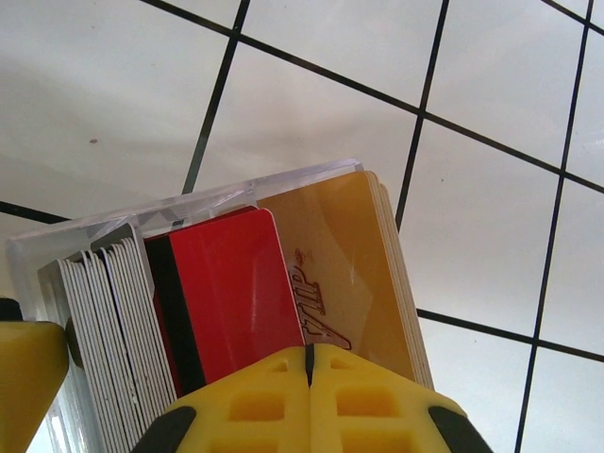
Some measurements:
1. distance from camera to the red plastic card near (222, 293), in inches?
roughly 4.0 inches
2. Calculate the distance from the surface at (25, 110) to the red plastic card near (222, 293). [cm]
roughly 11.4 centimeters
